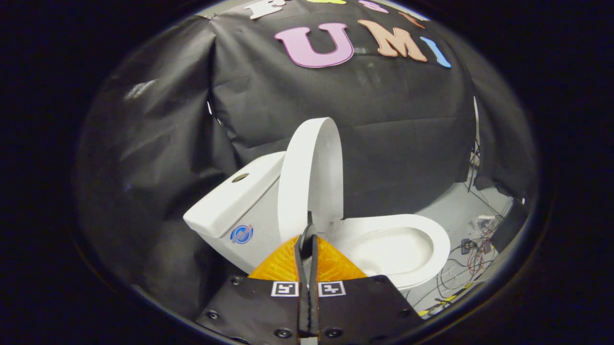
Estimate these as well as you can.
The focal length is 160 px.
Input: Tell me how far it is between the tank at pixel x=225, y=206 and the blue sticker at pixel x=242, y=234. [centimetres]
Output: 6.2
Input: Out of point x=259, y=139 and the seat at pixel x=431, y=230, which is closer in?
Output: seat at pixel x=431, y=230
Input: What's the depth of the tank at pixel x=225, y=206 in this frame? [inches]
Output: 8.8
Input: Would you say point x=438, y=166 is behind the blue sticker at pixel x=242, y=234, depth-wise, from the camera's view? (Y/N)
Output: Y
